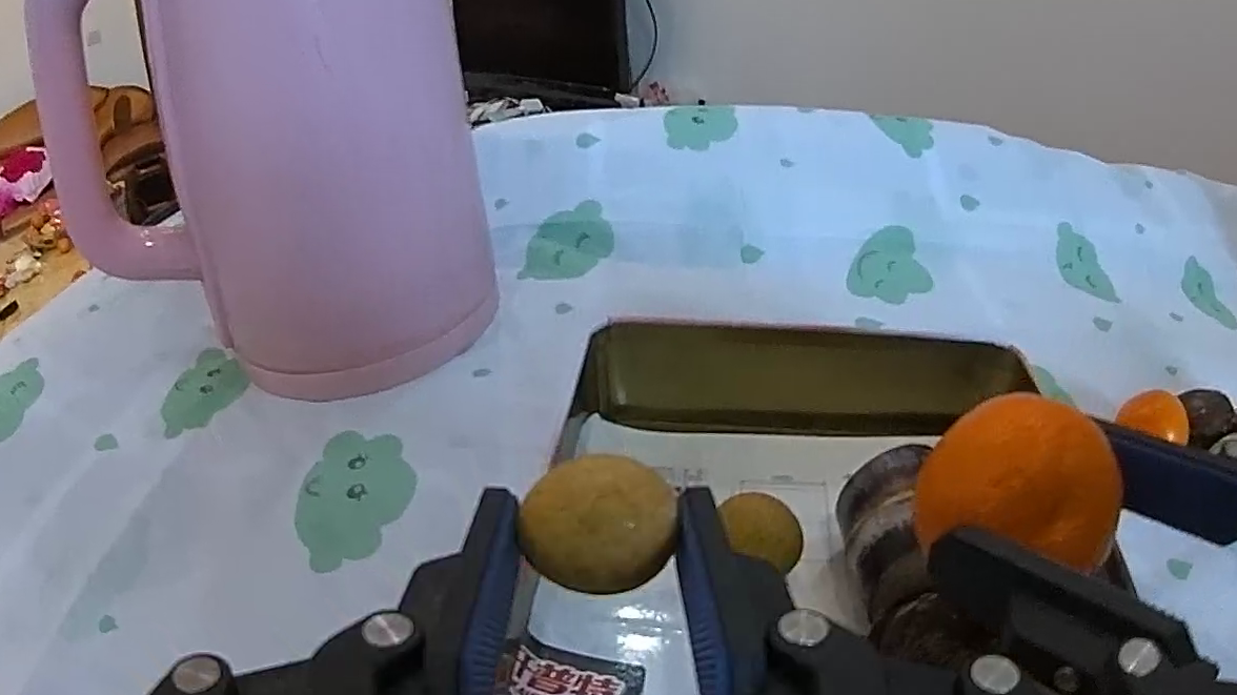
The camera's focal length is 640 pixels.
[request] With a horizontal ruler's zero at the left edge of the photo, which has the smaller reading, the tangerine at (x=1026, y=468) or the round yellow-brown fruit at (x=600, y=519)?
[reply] The round yellow-brown fruit.
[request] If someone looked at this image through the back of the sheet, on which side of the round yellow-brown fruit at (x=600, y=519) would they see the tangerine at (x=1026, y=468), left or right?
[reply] Left.
